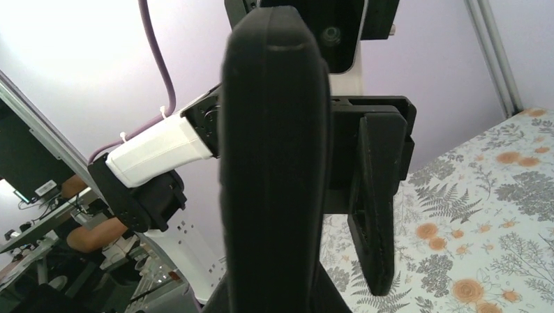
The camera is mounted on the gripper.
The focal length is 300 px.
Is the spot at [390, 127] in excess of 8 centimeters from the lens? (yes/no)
Yes
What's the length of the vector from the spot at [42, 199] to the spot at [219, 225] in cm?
51.5 centimeters
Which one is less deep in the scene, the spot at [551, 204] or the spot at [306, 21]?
The spot at [306, 21]
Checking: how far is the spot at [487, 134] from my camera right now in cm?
72.0 centimeters
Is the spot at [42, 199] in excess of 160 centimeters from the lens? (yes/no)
No
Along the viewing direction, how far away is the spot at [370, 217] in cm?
11.9 centimeters
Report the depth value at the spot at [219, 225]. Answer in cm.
87.7 centimeters
